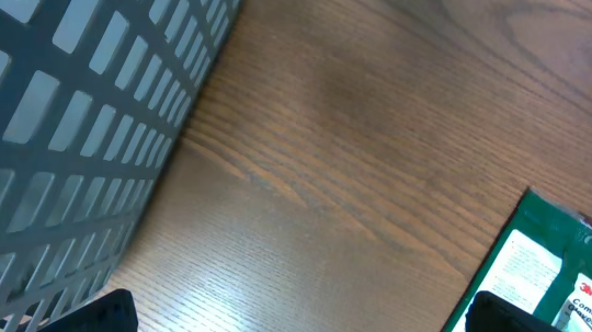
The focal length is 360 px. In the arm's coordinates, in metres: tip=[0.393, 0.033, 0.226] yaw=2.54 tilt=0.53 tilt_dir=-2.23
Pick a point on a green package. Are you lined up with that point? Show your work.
Green package: pixel (557, 267)
Going straight down, the gripper lands at: (288, 240)
Offset right in the image ≈ 0.244 m
Offset up in the image ≈ -0.020 m
Image right, in the arm's axes = (cos(yaw), sin(yaw)) = (cos(2.54), sin(2.54)) = (-0.824, 0.566)
Image up, in the arm's axes = (-sin(yaw), cos(yaw)) = (-0.566, -0.824)
Move = offset right * image right + offset up * image up = 0.244 * (-0.824, 0.566) + (-0.020) * (-0.566, -0.824) = (-0.190, 0.155) m
New position = tip + move = (0.393, 0.033) + (-0.190, 0.155) = (0.203, 0.188) m
Distance to move = sqrt((-0.190)^2 + 0.155^2) = 0.245 m
Lined up (within 0.02 m)? 0.245 >= 0.02, so no
